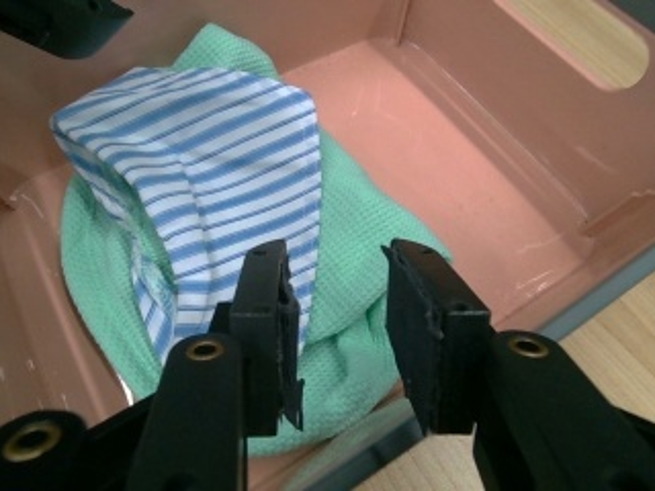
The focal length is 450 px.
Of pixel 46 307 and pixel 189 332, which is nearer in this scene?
pixel 189 332

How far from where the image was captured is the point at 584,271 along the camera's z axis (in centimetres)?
20.6

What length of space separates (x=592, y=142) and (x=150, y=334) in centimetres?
20.8

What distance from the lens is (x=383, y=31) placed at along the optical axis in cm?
26.9

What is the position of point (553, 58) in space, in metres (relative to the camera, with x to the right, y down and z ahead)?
(0.102, -0.084, 0.206)

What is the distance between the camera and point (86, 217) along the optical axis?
0.638ft

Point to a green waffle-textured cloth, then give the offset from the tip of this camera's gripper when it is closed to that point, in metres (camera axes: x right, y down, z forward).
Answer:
(348, 277), offset (0.006, 0.006, 0.065)

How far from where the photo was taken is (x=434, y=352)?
0.247 feet

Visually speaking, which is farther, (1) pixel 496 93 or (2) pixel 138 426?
(1) pixel 496 93

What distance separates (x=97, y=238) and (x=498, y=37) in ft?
0.700

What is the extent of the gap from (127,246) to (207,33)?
10.5 cm

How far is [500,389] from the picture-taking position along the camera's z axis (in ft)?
0.217

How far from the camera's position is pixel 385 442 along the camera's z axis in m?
0.077

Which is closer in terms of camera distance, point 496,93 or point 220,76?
point 220,76

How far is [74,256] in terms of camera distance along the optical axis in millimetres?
185

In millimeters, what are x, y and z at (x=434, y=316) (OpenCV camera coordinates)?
(18, 12, 76)

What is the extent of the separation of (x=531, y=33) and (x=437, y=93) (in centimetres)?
5.5

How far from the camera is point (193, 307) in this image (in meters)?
0.158
